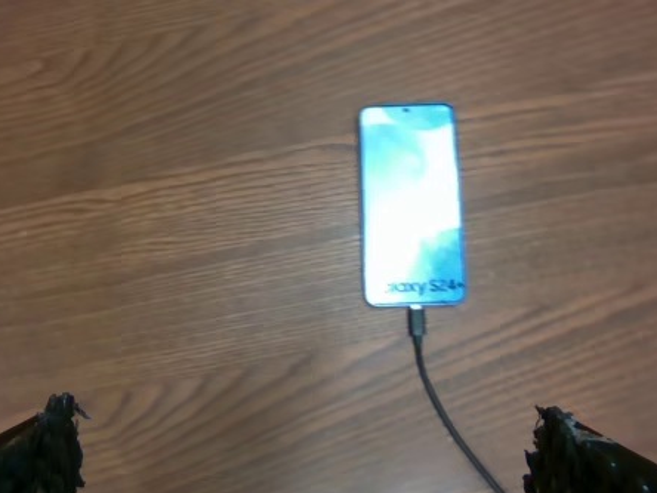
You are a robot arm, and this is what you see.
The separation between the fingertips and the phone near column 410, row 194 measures 12in.
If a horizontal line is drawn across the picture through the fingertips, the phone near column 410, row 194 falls above it.
